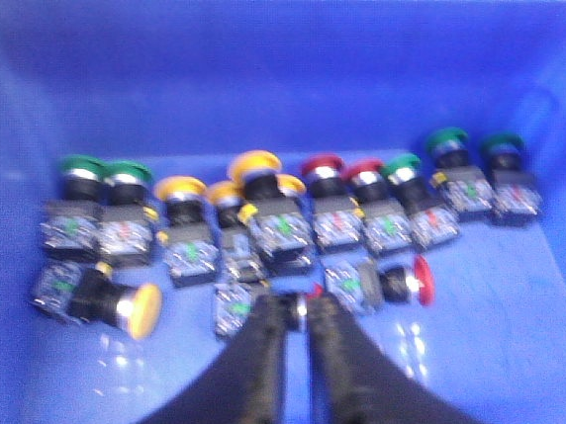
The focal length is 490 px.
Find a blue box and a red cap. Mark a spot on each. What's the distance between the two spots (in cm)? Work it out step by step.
Blue box: at (178, 86), depth ≈ 34.6 cm
Red cap: at (423, 269), depth ≈ 35.5 cm
Offset in the image plane ≈ 21.8 cm
Depth offset = 35.5 − 34.6 = 0.9 cm
Total distance = √(offset in the image plane² + depth offset²) = √(21.8² + 0.9²) = 21.8 cm
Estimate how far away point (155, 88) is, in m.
0.35
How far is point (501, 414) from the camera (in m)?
0.33
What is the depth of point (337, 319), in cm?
9.8
